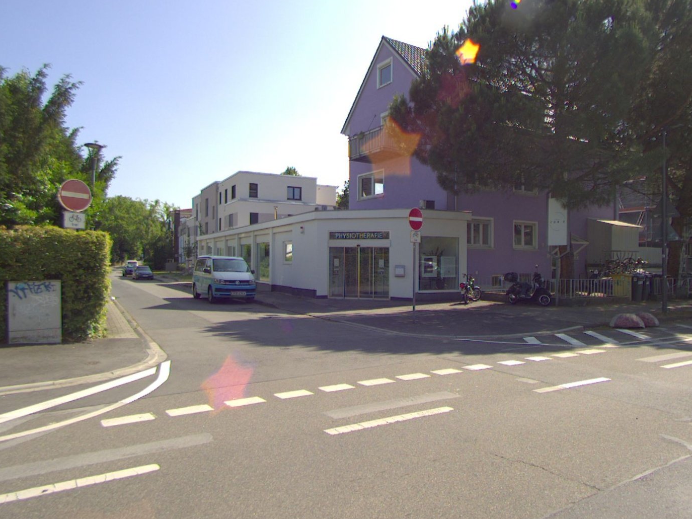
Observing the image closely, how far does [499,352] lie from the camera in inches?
327

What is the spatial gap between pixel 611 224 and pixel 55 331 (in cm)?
2725

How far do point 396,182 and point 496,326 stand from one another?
1472cm

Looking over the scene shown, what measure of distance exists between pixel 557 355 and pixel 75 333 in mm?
8603

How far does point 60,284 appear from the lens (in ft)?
28.6

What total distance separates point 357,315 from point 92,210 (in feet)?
24.7

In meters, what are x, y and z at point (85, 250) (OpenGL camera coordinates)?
(-4.77, 0.16, -8.96)

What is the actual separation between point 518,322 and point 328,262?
1052 centimetres

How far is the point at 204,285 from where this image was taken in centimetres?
2134

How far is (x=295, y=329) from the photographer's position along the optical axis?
11300mm

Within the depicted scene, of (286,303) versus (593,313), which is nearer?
(593,313)

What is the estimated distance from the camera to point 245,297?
69.8 ft

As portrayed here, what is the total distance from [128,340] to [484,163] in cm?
1210

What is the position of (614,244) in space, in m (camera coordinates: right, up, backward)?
(14.71, 0.77, -27.57)

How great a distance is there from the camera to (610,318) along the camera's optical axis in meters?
12.9

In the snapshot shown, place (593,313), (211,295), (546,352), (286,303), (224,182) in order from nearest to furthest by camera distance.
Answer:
(546,352) → (593,313) → (286,303) → (211,295) → (224,182)

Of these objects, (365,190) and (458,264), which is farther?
(365,190)

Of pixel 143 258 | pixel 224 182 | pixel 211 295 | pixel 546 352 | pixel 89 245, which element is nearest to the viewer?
pixel 546 352

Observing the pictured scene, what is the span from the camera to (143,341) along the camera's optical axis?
29.9ft

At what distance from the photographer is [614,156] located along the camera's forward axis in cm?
1550

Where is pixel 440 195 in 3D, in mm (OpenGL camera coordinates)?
(4306, 2796, -22593)

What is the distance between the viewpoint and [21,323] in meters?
8.38

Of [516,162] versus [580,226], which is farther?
[580,226]
